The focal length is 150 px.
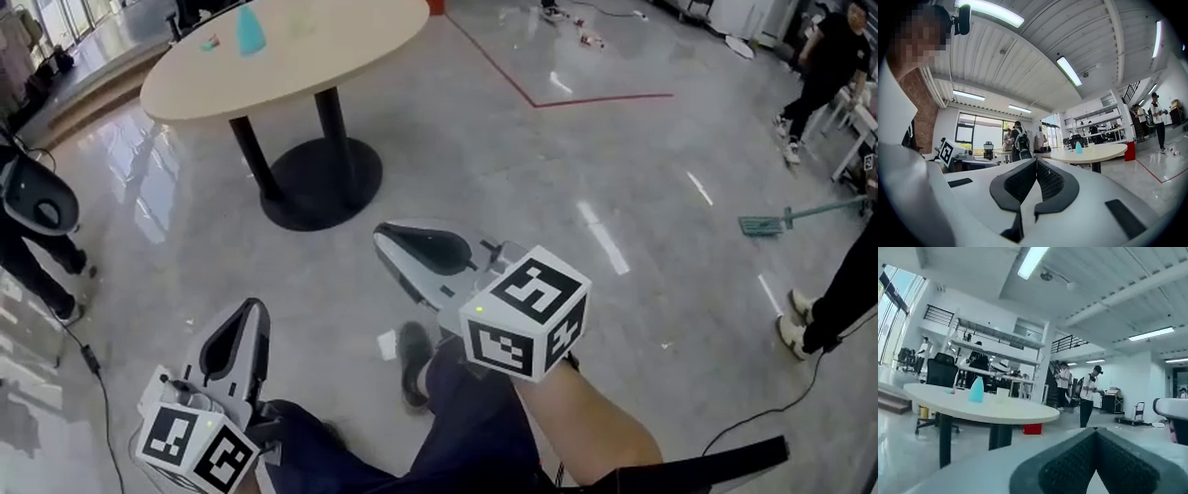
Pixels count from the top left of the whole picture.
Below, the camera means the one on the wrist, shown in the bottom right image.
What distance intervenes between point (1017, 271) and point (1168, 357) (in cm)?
561.6

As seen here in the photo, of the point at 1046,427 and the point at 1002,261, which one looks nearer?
the point at 1002,261

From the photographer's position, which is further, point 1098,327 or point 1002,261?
point 1098,327

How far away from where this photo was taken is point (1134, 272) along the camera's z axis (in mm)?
1679

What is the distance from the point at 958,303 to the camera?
701.7 centimetres

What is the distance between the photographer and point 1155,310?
2.268 metres

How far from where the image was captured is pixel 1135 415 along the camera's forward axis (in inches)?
160.03

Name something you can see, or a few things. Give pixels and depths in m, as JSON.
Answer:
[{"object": "distant table", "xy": [985, 411], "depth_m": 0.709}, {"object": "cup", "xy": [977, 389], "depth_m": 0.903}]

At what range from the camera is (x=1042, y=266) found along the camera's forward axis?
91.67 inches

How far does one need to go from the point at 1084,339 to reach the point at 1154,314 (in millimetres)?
2205

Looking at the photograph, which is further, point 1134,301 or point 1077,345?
point 1077,345

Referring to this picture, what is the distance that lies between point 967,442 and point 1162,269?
159.55 inches

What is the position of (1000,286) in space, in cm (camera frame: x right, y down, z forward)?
(-77.3, -171.8, 298.0)

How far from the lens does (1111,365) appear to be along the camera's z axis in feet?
18.274

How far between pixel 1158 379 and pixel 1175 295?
12.366 feet

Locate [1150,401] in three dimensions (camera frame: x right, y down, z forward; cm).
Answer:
(395.8, 121.9, 404.4)

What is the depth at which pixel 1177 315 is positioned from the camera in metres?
2.074

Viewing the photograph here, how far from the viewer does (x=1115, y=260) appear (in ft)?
5.376
